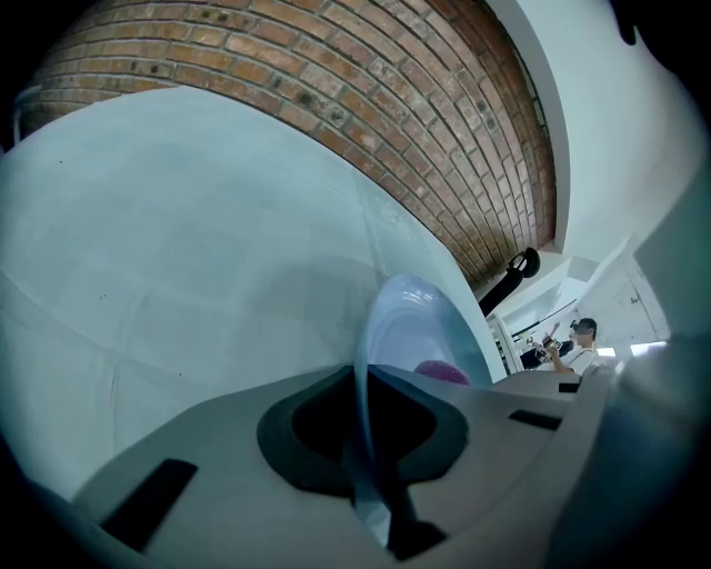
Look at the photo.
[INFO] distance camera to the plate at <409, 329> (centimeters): 16.9
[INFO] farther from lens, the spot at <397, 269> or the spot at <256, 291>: spot at <397, 269>
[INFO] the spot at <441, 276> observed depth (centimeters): 40.6
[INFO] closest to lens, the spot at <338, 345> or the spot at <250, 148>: spot at <338, 345>
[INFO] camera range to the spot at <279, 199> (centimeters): 16.6
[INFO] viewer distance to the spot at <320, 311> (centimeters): 13.0
